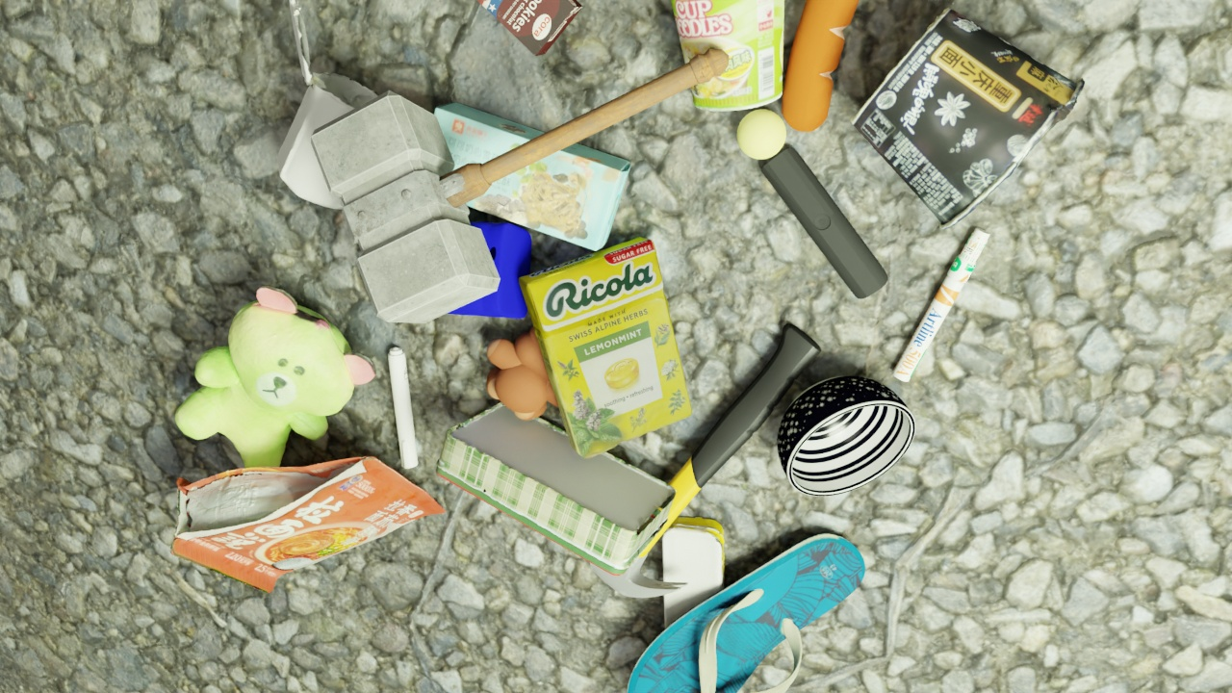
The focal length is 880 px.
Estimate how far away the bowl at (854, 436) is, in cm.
78.8
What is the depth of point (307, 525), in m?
0.87
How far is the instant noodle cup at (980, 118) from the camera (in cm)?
65.6
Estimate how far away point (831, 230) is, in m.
0.75
